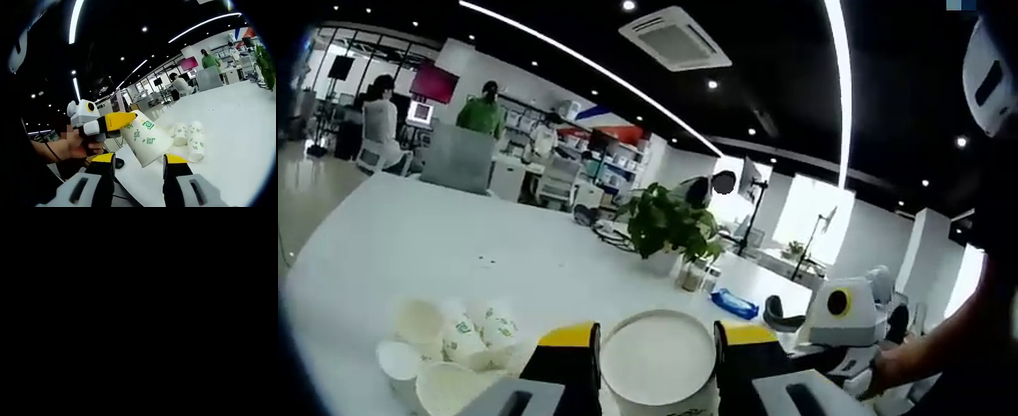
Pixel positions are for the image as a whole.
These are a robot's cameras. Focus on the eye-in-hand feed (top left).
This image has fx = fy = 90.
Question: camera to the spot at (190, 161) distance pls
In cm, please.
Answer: 23.8 cm from the camera.

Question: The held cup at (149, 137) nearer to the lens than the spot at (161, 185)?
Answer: yes

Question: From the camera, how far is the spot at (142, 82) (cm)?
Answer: Approximately 541.3 cm.

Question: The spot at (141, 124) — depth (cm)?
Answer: Maybe 13.6 cm.

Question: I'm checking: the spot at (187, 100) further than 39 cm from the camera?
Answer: yes

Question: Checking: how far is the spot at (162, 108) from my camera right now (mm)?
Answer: Approximately 4038 mm.

